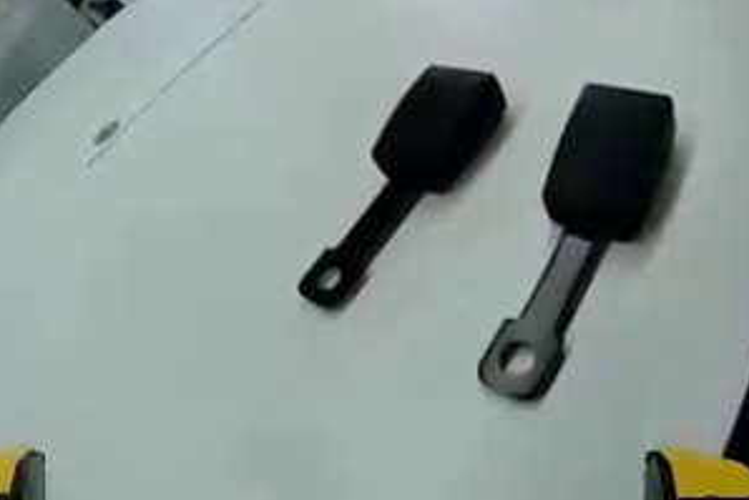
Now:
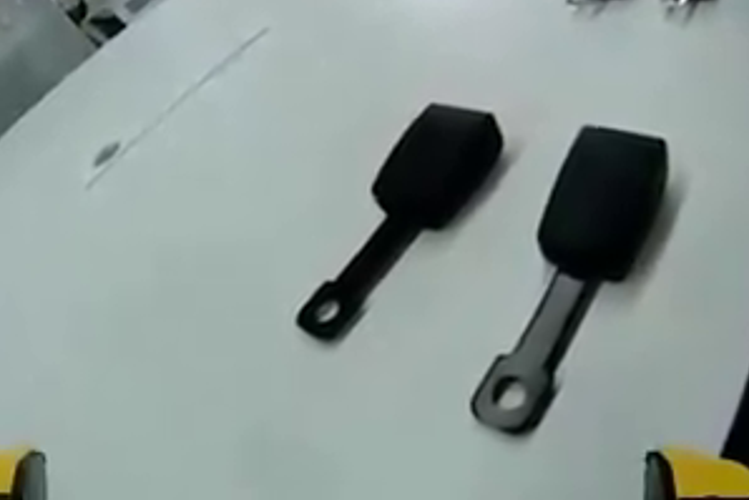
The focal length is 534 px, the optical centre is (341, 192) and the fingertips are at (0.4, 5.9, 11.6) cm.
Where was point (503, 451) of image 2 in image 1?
[511, 419]
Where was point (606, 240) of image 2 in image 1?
[614, 200]
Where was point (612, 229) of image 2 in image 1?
[619, 189]
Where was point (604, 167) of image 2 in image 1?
[609, 125]
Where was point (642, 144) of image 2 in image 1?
[647, 102]
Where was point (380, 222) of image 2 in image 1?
[382, 187]
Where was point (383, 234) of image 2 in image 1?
[385, 200]
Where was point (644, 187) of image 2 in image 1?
[651, 145]
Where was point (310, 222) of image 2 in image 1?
[310, 190]
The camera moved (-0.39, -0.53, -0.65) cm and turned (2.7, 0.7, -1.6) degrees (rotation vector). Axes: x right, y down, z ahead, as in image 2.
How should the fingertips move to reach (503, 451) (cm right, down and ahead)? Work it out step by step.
Match in image 1: (511, 419)
Lens distortion: too large to triangulate
Depth by eye ≈ 19.1 cm
Right of the camera ≈ 6.6 cm
Down from the camera ≈ 10.5 cm
Offset = (right, down, depth) − fingertips = (6.6, 10.5, 19.1) − (0.4, 5.9, 11.6) = (6.2, 4.6, 7.5) cm
Between the fingers? no
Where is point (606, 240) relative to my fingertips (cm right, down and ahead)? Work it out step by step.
Match in image 1: (614, 200)
Lens distortion: too large to triangulate
Depth by eye ≈ 21.3 cm
Right of the camera ≈ 11.6 cm
Down from the camera ≈ 2.1 cm
Offset = (right, down, depth) − fingertips = (11.6, 2.1, 21.3) − (0.4, 5.9, 11.6) = (11.2, -3.8, 9.7) cm
Between the fingers? no
